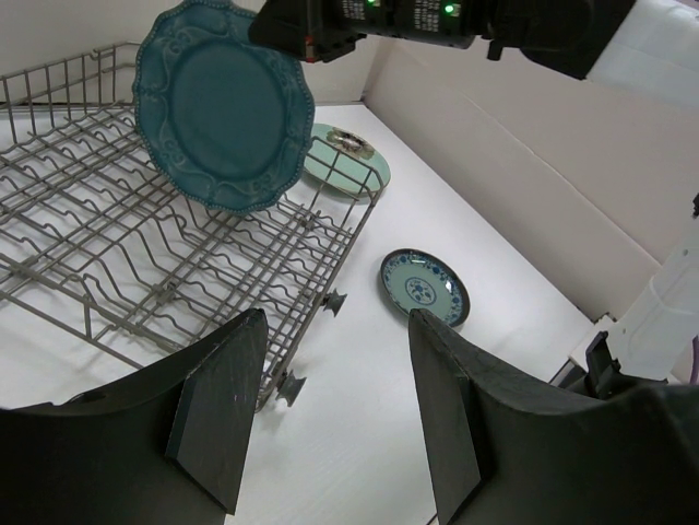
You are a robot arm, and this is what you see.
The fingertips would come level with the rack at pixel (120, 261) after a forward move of 23 cm.
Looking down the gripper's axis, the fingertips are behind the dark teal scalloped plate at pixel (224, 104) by 35 cm.
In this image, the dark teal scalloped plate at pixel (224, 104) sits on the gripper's left.
